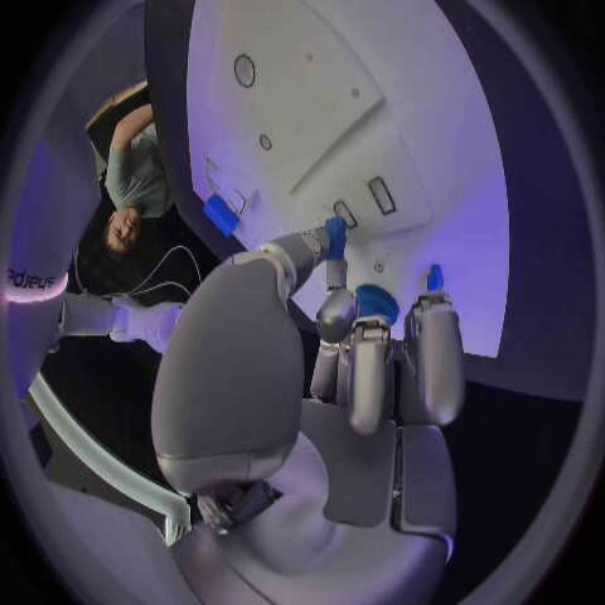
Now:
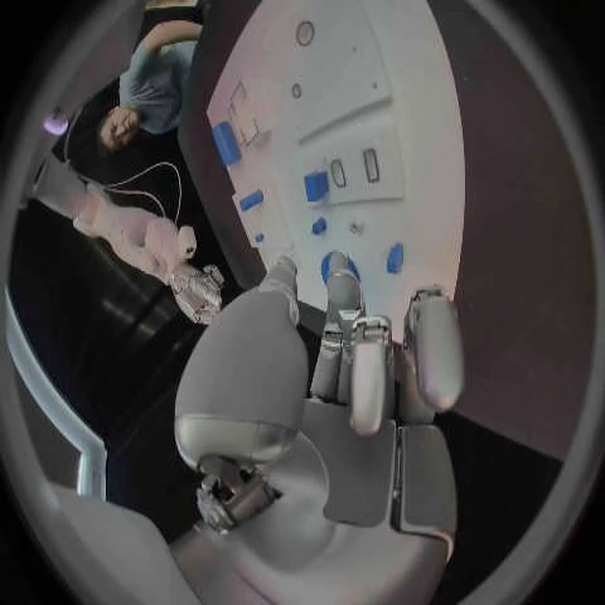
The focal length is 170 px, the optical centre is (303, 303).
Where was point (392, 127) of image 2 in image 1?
[395, 138]
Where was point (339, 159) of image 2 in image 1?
[341, 199]
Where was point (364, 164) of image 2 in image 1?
[373, 197]
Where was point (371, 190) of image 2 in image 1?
[389, 223]
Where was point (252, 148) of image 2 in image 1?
[247, 211]
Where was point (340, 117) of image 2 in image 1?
[326, 152]
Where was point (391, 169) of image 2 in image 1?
[408, 193]
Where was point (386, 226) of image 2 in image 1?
[416, 253]
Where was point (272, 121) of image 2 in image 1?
[255, 181]
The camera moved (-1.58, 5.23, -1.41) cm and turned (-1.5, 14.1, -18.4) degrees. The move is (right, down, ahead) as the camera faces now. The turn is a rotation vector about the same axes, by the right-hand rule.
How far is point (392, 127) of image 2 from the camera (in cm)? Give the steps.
In image 1: (395, 138)
Lens distortion: too large to triangulate
Depth ≈ 9.7 cm
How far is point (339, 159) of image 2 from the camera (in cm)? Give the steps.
In image 1: (341, 199)
Lens distortion: too large to triangulate
Depth ≈ 14.2 cm
